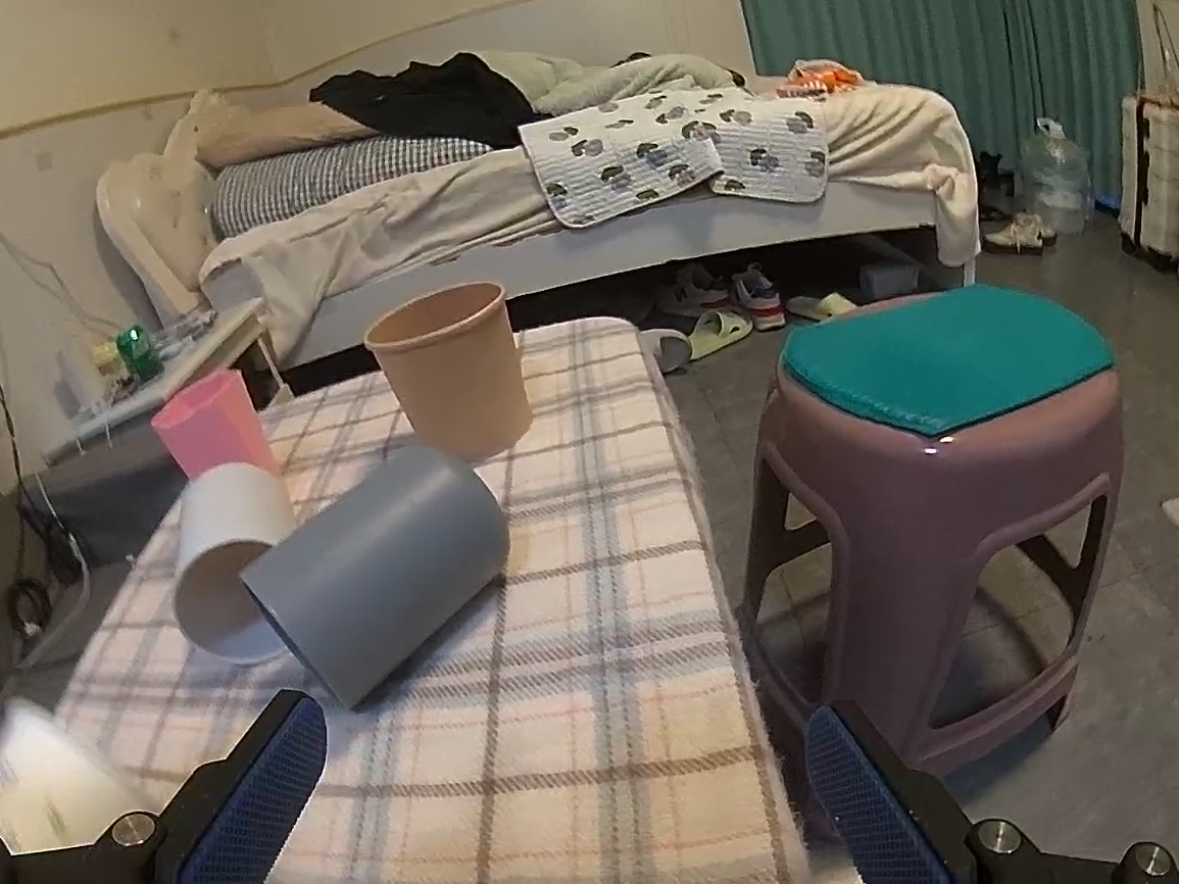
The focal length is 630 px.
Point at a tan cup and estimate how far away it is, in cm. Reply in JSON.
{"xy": [446, 351], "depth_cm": 32.9}
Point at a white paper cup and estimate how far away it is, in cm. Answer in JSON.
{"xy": [237, 507], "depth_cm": 27.5}
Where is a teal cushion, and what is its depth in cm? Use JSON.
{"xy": [968, 355], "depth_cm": 41.8}
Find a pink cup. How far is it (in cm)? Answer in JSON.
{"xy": [208, 425], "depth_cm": 33.5}
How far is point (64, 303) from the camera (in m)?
1.028
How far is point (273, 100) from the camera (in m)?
2.078
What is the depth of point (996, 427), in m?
0.356
